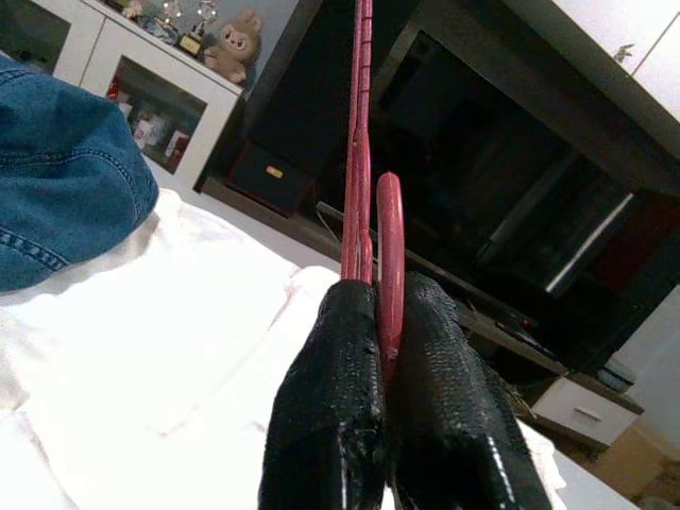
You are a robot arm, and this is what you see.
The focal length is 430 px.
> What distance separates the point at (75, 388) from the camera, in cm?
about 22.9 cm
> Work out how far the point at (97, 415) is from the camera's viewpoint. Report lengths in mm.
about 220 mm
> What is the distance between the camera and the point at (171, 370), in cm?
about 28.6 cm
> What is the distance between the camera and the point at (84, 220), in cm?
about 30.5 cm
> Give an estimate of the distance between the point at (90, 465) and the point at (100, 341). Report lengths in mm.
about 101 mm
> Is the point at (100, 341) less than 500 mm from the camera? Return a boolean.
true
